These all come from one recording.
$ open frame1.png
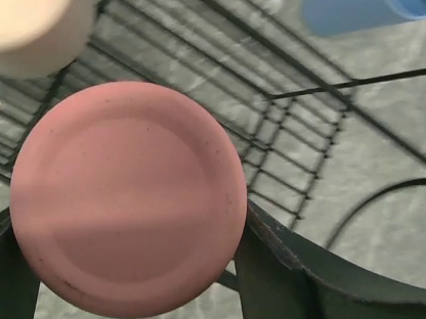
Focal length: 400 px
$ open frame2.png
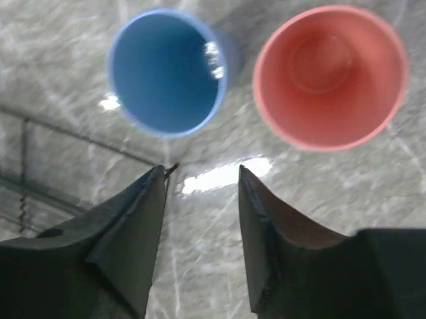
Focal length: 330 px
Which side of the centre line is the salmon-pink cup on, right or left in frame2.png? right
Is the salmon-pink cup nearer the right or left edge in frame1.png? left
